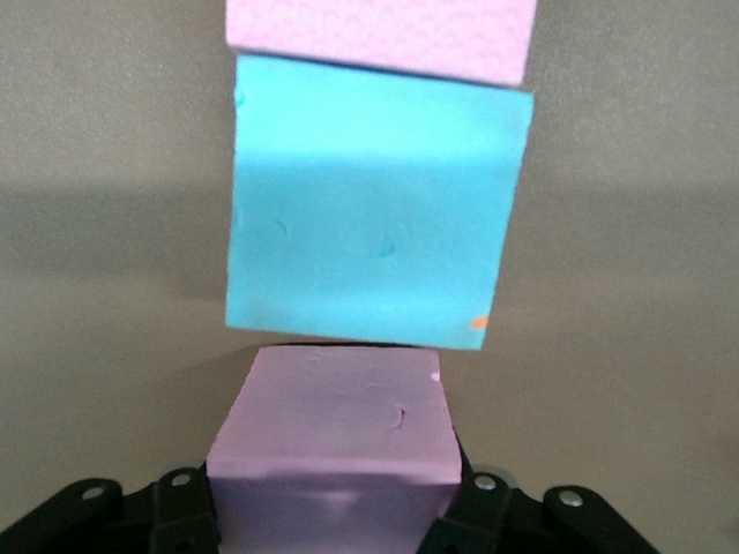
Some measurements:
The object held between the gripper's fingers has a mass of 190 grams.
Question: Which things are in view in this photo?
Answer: Blocks, the black fingers of a gripper and a plain surface are in view.

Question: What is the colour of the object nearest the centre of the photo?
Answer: Sky blue

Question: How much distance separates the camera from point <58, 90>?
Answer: 13.8 cm

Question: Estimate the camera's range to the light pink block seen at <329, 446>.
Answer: 11.0 cm

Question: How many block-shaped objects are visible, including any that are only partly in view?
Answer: There are three block-shaped objects visible.

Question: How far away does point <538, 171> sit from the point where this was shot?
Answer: 15.0 cm

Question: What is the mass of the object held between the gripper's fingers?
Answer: 190 grams

